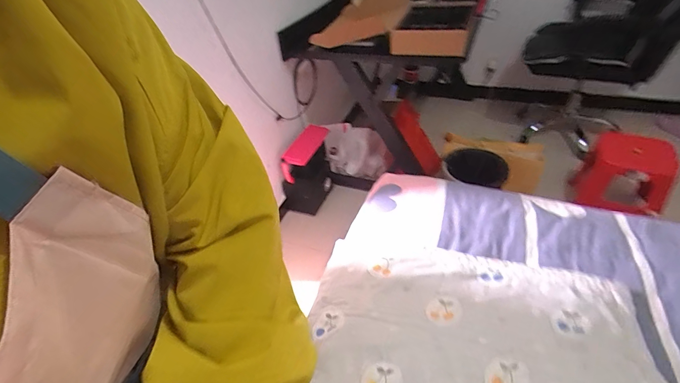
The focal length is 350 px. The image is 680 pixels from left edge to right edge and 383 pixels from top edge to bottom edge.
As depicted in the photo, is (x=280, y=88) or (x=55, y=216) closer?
(x=55, y=216)

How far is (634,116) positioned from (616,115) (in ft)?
0.334

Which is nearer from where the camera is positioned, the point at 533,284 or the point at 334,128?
the point at 533,284

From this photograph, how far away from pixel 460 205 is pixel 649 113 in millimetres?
1758

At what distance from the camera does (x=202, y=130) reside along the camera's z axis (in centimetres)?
26.2

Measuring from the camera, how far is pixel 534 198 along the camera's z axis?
3.613 ft

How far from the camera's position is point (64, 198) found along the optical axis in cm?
17.6

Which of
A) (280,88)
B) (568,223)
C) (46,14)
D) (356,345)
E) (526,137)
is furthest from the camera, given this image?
(526,137)

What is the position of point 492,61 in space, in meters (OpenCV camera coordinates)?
(0.948, -0.806, 2.193)

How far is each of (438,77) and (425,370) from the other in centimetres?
216.9

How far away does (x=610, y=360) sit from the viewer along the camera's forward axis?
25.11 inches

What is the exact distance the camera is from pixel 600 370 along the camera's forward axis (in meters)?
0.621

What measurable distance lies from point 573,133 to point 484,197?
1.322 meters

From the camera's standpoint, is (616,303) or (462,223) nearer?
(616,303)

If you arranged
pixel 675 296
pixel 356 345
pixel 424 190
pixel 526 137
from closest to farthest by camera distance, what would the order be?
pixel 356 345 < pixel 675 296 < pixel 424 190 < pixel 526 137

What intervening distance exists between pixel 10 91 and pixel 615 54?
1.996 m

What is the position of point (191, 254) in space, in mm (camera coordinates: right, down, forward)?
(-110, 47, 261)

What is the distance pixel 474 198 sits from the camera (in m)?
1.056

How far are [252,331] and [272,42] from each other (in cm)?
158.2

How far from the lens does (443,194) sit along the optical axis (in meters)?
1.083

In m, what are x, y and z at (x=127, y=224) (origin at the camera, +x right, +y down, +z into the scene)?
(-0.131, 0.020, 0.218)

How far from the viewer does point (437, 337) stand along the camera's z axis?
2.307ft

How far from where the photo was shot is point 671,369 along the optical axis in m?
0.637
